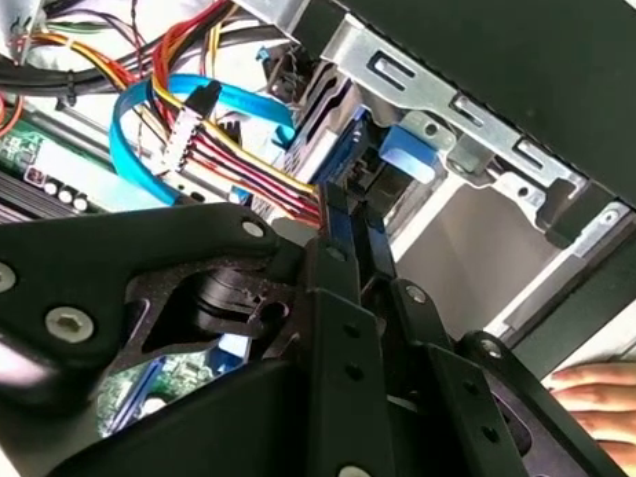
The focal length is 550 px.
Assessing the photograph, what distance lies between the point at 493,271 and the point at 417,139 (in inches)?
3.57

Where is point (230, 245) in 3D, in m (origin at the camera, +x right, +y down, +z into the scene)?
(-0.017, 0.001, 0.104)

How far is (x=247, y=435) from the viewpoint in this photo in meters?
0.07

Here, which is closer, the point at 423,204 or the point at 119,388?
the point at 423,204

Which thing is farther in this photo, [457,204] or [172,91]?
[457,204]

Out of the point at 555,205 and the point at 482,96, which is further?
the point at 555,205

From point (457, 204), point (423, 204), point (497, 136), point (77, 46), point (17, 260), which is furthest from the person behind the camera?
point (457, 204)

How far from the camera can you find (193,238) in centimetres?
9.9

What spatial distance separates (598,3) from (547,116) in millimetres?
27

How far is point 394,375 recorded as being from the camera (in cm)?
10.8

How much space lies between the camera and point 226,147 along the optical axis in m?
0.15

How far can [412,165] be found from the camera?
0.520 ft

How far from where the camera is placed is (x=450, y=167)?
0.17m

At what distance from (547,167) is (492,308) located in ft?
0.19

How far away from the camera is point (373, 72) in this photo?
0.14m

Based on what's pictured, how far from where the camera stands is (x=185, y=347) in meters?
0.11

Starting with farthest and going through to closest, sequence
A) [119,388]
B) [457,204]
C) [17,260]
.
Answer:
[119,388]
[457,204]
[17,260]

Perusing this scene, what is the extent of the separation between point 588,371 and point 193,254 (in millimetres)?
402

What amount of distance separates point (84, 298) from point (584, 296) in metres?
0.15

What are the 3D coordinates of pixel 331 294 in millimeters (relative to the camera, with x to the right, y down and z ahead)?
(2, 10, 100)

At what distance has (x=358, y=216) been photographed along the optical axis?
0.16m

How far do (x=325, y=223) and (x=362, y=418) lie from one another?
0.07m

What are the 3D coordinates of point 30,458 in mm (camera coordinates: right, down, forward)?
(-34, 26, 63)
